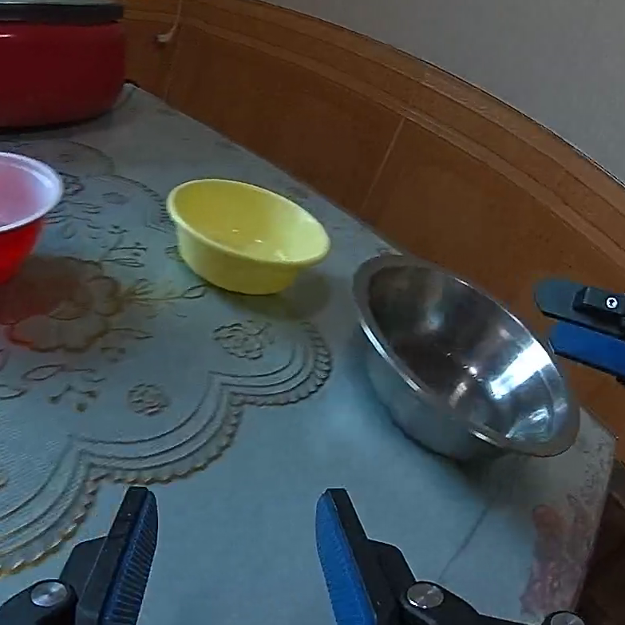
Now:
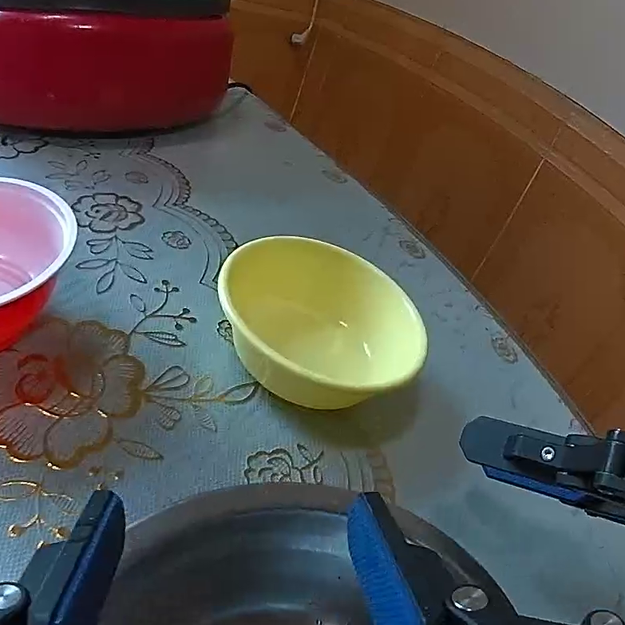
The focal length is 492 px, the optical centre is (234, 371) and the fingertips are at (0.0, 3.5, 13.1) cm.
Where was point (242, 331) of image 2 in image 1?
[199, 238]
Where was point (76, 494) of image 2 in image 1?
[95, 366]
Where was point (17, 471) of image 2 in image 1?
[42, 359]
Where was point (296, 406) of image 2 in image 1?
[240, 294]
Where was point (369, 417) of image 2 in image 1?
[294, 299]
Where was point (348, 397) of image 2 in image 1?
[281, 279]
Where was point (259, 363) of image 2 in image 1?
[213, 260]
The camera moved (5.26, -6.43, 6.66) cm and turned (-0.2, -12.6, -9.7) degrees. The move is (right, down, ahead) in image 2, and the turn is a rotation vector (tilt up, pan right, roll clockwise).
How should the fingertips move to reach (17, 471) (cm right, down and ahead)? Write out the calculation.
Same point in image 1: (42, 359)
Lens distortion: significant, but it mostly cancels in the depth
Corrected for the turn = (42, 359) rotated by (0.2, 12.6, 9.7) degrees = (163, 336)
Parallax in x = 163 − 17 = 146 px
Pixels from centre = 163 − 234 = -71 px
Depth = (focal length × move right − pixels from centre × move ahead) / parallax = (492 × 5.26 − (-71) × 6.66) / 146 = (2587.92 − (-472.86)) / 146 = 3060.78 / 146 = 21.0 cm
Right of the camera ≈ -10.1 cm
Down from the camera ≈ 4.7 cm
Offset = (right, down, depth) − fingertips = (-10.1, 4.7, 21.0) − (0.0, 3.5, 13.1) = (-10.1, 1.2, 7.9) cm
If I closed now, would that point be between the fingertips? no
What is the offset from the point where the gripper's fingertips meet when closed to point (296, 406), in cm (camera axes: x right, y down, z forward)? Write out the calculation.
Same point in image 1: (240, 294)
Lens distortion: small
Corrected for the turn = (240, 294) rotated by (0.2, 12.6, 9.7) degrees = (363, 301)
Parallax in y = 301 − 406 = -105 px
Pixels from centre = 301 − 371 = -70 px
Depth = (focal length × move down − pixels from centre × move ahead) / parallax = (492 × (-6.43) − (-70) × 6.66) / (-105) = (-3163.56 − (-466.2)) / (-105) = -2697.36 / (-105) = 25.7 cm
Right of the camera = (x − centre x) × depth / focal length = (296 − 234) × 25.7 / 492 = 3.2 cm
Down from the camera = (y − centre y) × depth / focal length = (406 − 371) × 25.7 / 492 = 1.8 cm
Offset = (right, down, depth) − fingertips = (3.2, 1.8, 25.7) − (0.0, 3.5, 13.1) = (3.2, -1.7, 12.6) cm
If I closed now, would that point be between the fingertips? no
